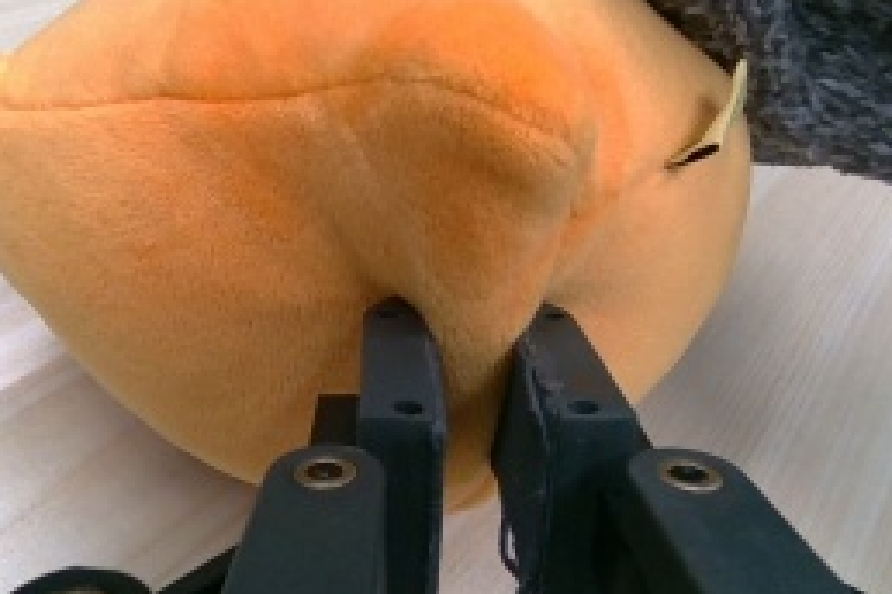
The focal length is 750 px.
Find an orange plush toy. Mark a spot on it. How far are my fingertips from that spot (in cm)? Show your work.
Where the fingertips would meet: pixel (461, 371), depth ≈ 11.4 cm
Orange plush toy: pixel (323, 181), depth ≈ 9.4 cm
Forward = object depth - fingertip depth = 9.4 - 11.4 = -2.0 cm
Right of the fingertips ≈ -1.9 cm
Down from the fingertips ≈ -2.5 cm
Straight-line distance = √(forward² + right² + down²) = √((-2.0)² + (-1.9)² + (-2.5)²) = 3.7 cm
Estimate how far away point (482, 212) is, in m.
0.087
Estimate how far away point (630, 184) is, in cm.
9.8
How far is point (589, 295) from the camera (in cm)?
10.9
